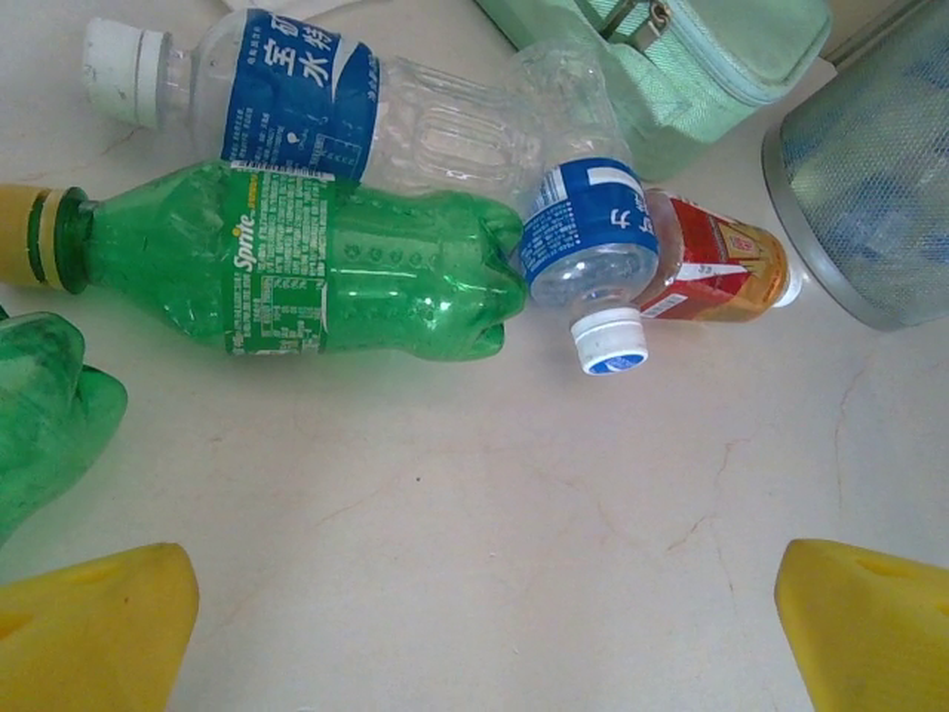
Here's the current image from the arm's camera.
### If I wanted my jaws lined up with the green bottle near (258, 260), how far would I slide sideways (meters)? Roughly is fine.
left 0.06

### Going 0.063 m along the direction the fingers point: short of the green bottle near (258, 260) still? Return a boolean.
true

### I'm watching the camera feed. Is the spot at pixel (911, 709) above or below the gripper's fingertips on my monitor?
below

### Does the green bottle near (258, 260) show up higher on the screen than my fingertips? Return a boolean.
true

